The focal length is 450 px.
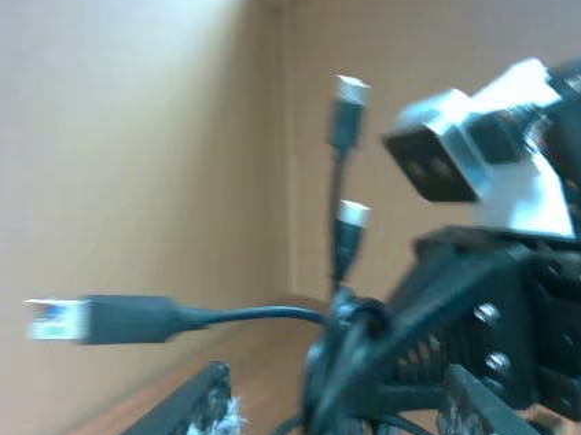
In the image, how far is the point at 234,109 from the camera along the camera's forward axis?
34.83 inches

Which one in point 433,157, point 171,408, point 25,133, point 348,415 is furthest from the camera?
point 25,133

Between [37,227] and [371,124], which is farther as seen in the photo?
[371,124]

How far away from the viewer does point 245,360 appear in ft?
2.743

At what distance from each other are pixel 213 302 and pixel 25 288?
0.351 m

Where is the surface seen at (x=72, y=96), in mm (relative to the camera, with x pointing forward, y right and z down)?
(640, -292, -163)

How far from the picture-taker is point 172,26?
2.472 ft

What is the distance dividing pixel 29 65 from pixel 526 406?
0.654m

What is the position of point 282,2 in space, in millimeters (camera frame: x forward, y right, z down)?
(945, -15, -451)

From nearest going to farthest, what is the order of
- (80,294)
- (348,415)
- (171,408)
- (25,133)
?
(171,408) < (348,415) < (25,133) < (80,294)

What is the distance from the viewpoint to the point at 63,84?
24.79 inches

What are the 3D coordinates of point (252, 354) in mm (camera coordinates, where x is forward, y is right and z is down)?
(855, -71, 262)

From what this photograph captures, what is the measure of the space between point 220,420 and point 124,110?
0.684m

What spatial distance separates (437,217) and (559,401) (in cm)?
71.2

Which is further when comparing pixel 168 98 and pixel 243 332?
pixel 243 332

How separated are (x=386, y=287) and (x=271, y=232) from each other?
286 millimetres

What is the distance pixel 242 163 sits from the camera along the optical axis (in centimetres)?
92.0

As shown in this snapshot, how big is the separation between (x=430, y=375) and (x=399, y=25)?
2.543 ft

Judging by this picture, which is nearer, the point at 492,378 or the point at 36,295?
the point at 492,378

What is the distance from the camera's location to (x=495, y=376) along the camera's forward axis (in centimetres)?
16.6

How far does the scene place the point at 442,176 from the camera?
0.626 feet

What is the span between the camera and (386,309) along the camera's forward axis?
181 millimetres

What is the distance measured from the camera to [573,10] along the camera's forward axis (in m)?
0.638
